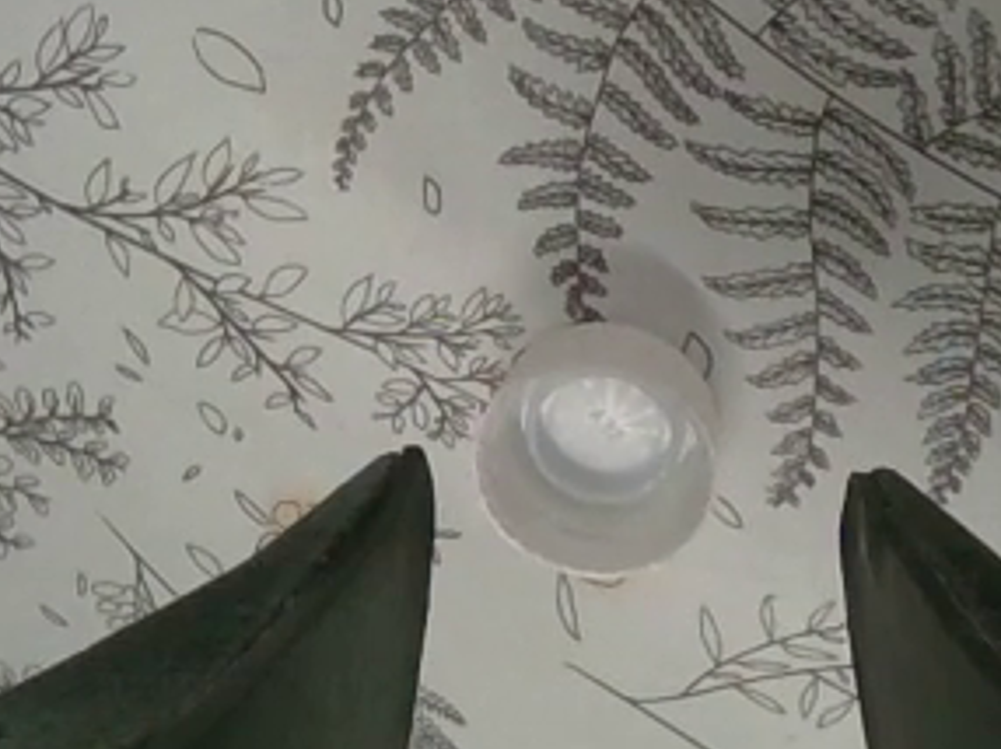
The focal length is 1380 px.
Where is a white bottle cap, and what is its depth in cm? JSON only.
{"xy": [593, 456], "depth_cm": 18.0}
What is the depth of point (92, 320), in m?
0.186
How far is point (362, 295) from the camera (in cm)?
18.1
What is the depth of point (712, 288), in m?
0.177
